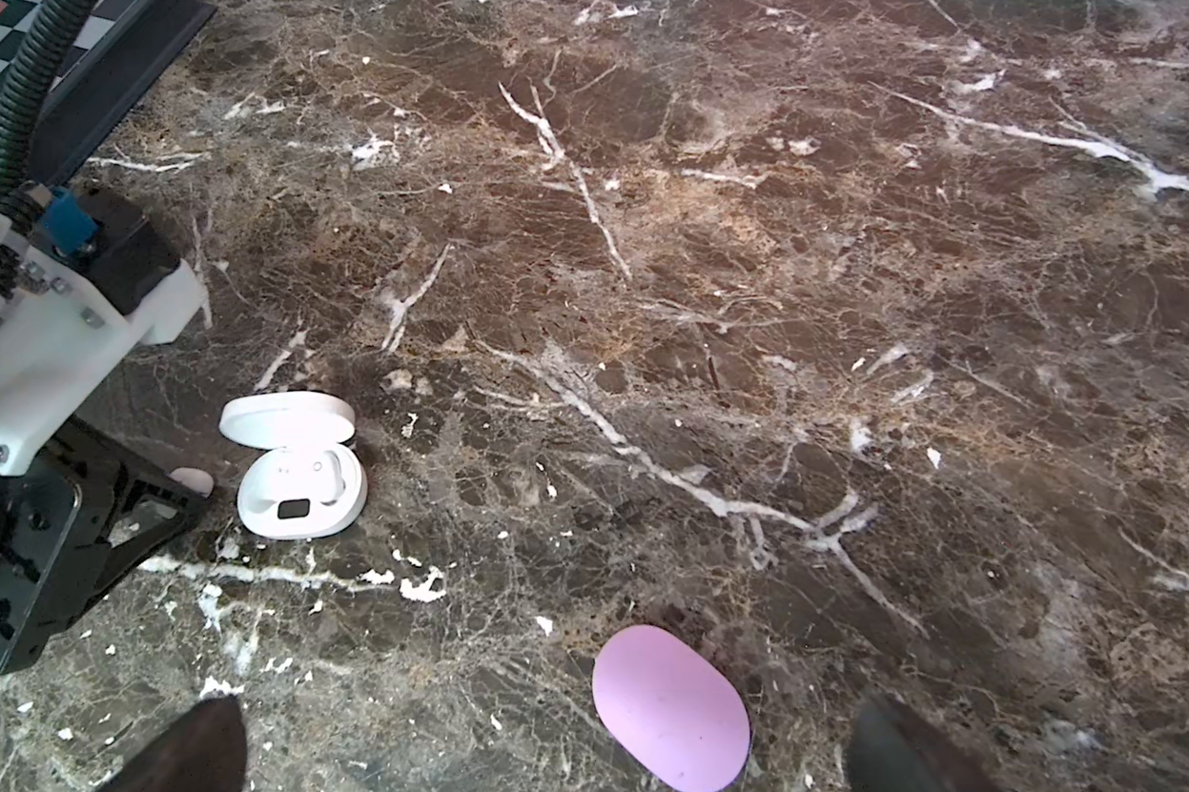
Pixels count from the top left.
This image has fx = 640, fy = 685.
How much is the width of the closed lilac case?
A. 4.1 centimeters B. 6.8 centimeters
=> A. 4.1 centimeters
